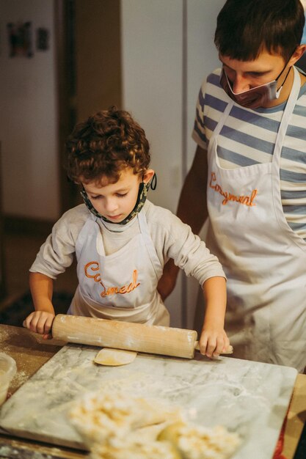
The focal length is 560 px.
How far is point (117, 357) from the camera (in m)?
1.104
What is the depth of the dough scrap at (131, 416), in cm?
82.2
